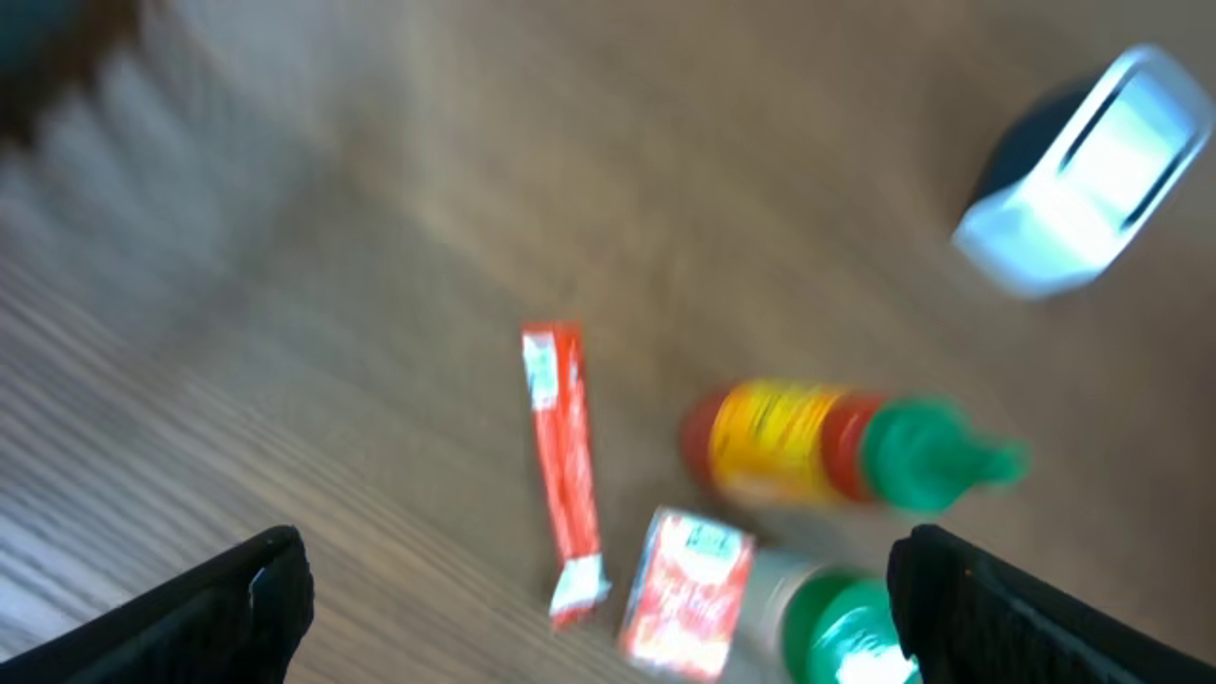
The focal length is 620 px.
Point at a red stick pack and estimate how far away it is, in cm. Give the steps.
Location: (551, 339)
Edge pixels: (550, 324), (581, 617)
Apparent span = √((581 − 550)² + (617 − 324)²) = 295 px
Actual span ≈ 15.1 cm
Distance from the camera = focal length × actual span ÷ apparent span = 620 × 15.1 ÷ 295 = 31.7 cm
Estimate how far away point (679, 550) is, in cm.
31.5
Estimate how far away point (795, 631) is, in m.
0.283
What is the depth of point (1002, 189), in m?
0.406
